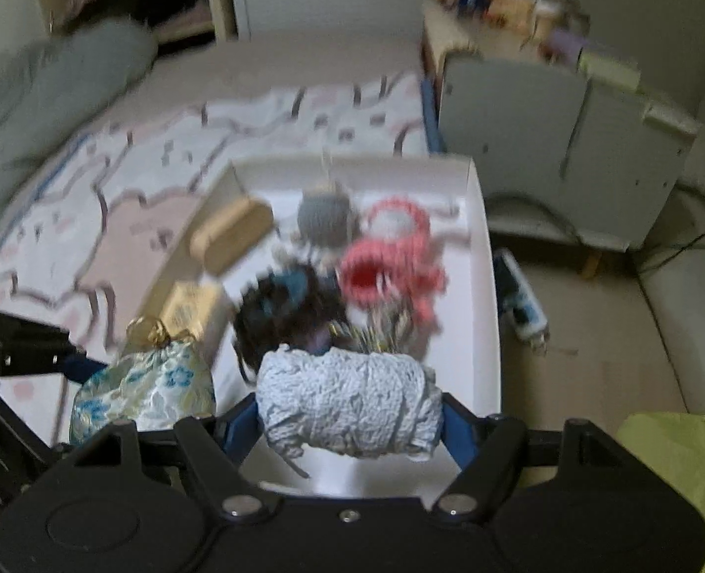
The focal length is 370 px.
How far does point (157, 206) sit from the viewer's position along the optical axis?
43.1cm

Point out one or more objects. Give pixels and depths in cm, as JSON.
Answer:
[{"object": "white box", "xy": [485, 282], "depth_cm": 26.2}, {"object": "white yarn roll", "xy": [347, 401], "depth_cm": 11.3}]

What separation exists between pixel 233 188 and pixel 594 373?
1.930 ft

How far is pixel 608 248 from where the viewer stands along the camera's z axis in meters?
0.518

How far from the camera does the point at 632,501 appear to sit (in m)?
0.043

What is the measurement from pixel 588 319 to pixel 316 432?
61.2 cm

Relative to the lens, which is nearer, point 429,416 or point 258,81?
point 429,416

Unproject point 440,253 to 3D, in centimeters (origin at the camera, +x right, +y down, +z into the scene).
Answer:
(8.1, -3.1, 33.1)

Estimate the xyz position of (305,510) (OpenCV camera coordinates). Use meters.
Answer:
(-0.008, 0.037, 0.052)

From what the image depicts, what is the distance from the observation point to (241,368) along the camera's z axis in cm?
27.1

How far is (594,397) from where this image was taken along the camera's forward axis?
1.513 feet

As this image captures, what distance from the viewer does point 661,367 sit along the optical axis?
0.476 metres

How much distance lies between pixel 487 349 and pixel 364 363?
14.0 cm

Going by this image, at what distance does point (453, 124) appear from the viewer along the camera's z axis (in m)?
0.425

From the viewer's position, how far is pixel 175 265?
309mm

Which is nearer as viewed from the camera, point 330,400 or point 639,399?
point 330,400

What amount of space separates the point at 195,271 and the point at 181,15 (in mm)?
1304

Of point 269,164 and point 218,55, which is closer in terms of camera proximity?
point 269,164
